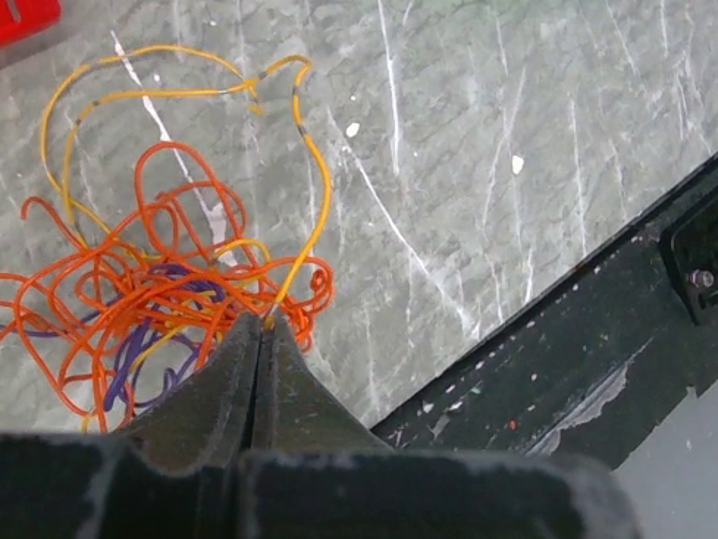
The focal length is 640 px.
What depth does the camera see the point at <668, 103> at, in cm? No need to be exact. 43
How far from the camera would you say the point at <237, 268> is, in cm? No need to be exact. 28
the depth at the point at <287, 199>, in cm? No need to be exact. 29
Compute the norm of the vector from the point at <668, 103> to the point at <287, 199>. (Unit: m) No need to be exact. 0.28
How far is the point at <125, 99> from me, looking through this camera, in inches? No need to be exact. 10
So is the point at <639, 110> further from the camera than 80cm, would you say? No.
